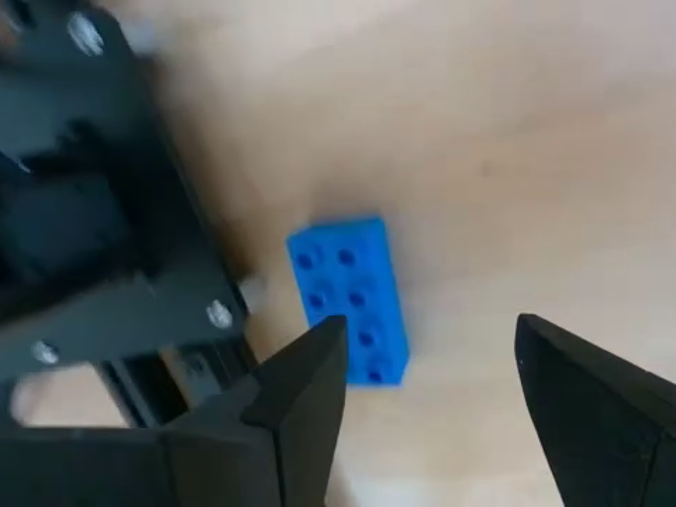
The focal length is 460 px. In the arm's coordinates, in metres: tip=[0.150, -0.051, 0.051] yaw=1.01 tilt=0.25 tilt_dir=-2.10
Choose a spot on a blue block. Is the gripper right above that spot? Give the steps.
Blue block: pixel (348, 297)
Going straight down, the gripper lands at: (456, 247)
Offset right in the image ≈ -0.038 m
Offset up in the image ≈ -0.019 m
Image right, in the arm's axes = (cos(yaw), sin(yaw)) = (cos(1.01), sin(1.01)) = (0.532, 0.847)
Image up, in the arm's axes = (-sin(yaw), cos(yaw)) = (-0.847, 0.532)
Move = offset right × image right + offset up × image up = -0.038 × (0.532, 0.847) + (-0.019) × (-0.847, 0.532) = (-0.004, -0.042) m
New position = tip + move = (0.150, -0.051) + (-0.004, -0.042) = (0.146, -0.093) m
Distance to move = √((-0.004)² + (-0.042)²) = 0.042 m
Lined up (within 0.02 m)? 0.042 ≥ 0.02, so no
